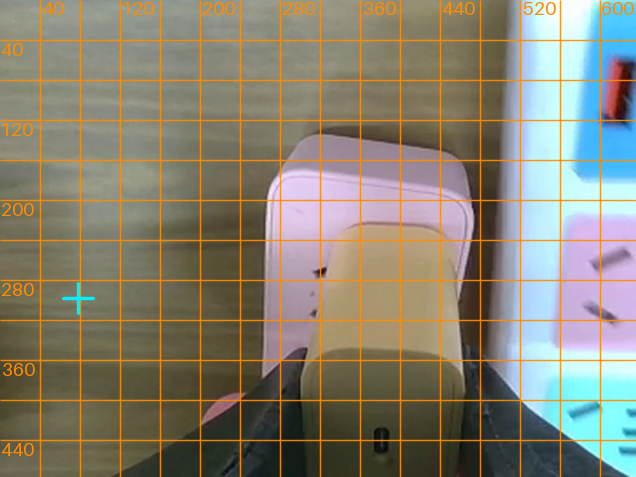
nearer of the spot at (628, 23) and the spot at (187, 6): spot at (628, 23)
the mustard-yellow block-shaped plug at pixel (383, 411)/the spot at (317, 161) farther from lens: spot at (317, 161)
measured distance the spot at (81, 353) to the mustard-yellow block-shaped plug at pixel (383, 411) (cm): 13.0
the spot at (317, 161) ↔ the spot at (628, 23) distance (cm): 6.6
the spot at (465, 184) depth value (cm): 14.7
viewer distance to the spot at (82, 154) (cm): 18.2
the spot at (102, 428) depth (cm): 23.0
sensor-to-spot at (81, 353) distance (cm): 21.6
